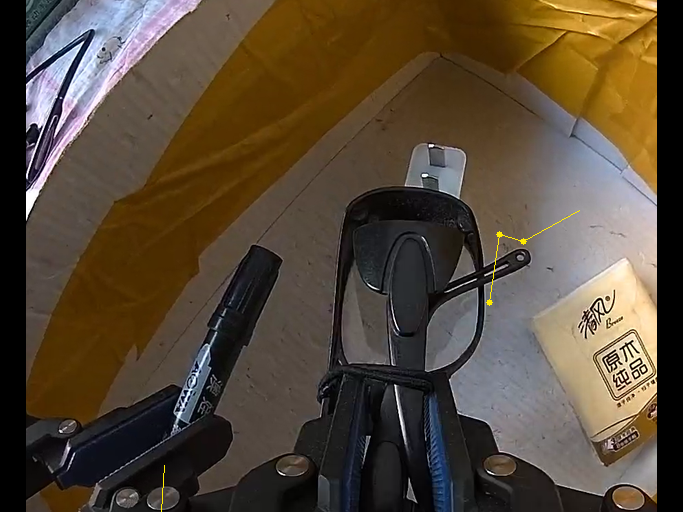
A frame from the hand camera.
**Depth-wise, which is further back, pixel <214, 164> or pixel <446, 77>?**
pixel <446, 77>

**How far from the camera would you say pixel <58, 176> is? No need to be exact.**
109 mm

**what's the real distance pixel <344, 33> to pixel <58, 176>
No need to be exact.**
120 mm

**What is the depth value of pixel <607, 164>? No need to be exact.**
175 mm

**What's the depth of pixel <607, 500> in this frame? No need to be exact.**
58 mm

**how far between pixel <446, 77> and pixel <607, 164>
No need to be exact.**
95 mm

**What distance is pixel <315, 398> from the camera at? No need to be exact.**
182 mm

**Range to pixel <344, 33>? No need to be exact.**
157 mm

